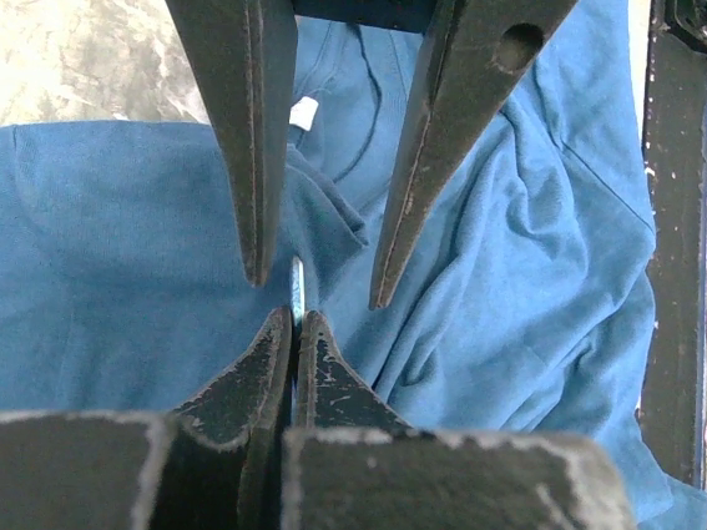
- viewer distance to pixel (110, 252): 18.5 cm.
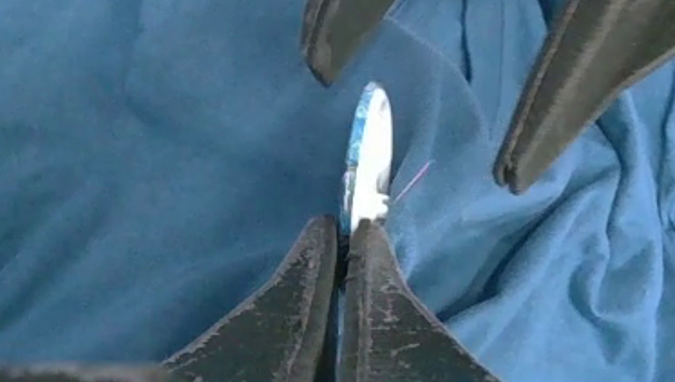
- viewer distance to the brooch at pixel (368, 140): 15.0 cm.
